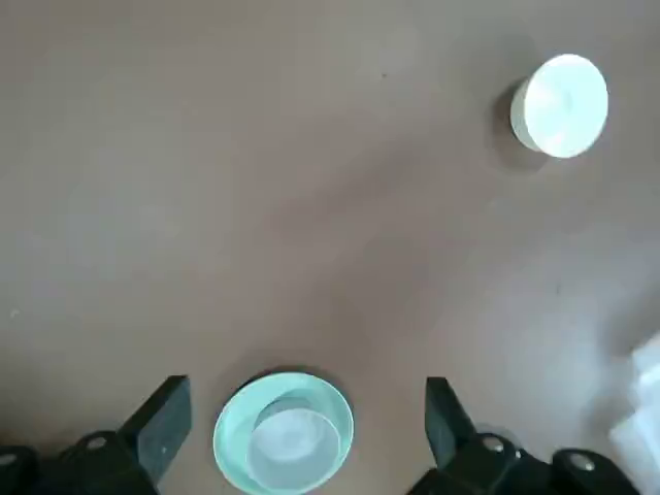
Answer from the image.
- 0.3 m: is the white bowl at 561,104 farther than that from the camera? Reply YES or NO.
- YES
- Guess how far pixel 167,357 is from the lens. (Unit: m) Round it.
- 0.49 m
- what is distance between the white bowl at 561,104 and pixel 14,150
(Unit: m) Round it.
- 0.66 m
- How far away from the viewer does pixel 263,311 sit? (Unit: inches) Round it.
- 20 in
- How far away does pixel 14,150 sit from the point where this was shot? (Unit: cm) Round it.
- 42 cm
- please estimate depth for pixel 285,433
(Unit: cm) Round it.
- 54 cm
